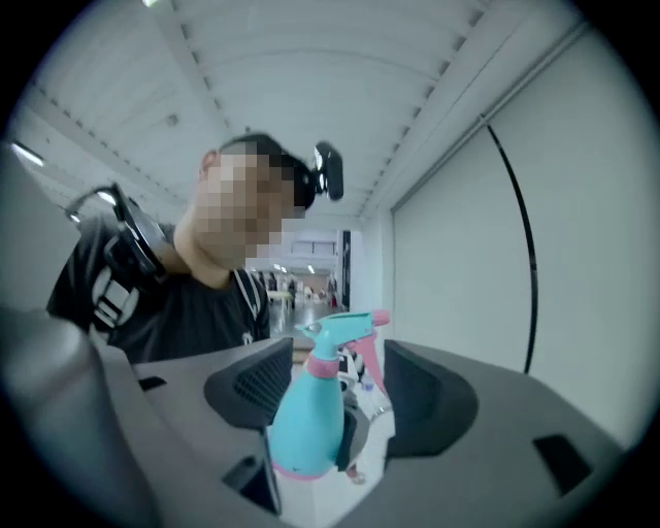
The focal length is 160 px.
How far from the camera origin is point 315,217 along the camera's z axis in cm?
339.6

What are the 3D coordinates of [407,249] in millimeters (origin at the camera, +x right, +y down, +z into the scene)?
(956, -199, 1906)

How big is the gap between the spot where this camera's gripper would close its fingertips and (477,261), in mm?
1295

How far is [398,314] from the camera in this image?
2065 millimetres

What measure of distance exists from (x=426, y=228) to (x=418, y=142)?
0.863 m

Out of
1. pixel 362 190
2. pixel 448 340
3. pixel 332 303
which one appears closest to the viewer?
pixel 448 340

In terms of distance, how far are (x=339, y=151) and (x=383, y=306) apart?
2.175 metres

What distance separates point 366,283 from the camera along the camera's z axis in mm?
3064

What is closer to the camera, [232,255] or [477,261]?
[232,255]

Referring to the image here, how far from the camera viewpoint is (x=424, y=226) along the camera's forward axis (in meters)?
1.547

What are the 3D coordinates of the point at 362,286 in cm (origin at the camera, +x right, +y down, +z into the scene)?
(61.6, 47.6, 333.3)

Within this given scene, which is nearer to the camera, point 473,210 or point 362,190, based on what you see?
point 473,210

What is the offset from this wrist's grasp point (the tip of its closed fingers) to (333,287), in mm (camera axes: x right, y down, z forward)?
(-14, 888, 6233)

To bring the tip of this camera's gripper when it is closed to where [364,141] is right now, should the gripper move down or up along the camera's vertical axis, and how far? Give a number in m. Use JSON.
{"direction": "up", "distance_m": 1.415}

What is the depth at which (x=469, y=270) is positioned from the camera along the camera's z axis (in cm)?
95.8

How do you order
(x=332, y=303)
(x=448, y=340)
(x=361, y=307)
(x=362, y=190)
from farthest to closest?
1. (x=332, y=303)
2. (x=361, y=307)
3. (x=362, y=190)
4. (x=448, y=340)

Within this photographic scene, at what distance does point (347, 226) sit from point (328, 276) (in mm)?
3421

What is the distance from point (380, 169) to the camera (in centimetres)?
189.6

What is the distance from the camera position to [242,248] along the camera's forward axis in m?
0.240

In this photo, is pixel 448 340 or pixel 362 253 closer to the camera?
pixel 448 340

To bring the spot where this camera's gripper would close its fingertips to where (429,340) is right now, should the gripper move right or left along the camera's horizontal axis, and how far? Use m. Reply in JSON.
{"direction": "right", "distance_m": 0.976}

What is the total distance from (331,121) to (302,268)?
576.1 centimetres

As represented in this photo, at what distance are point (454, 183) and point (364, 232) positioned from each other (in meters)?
2.255

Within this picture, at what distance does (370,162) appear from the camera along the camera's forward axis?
177.4cm

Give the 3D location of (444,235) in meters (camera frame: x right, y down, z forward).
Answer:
(1.008, -0.262, 1.233)

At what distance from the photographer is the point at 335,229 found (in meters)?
3.469

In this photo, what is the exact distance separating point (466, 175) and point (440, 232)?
0.553 metres
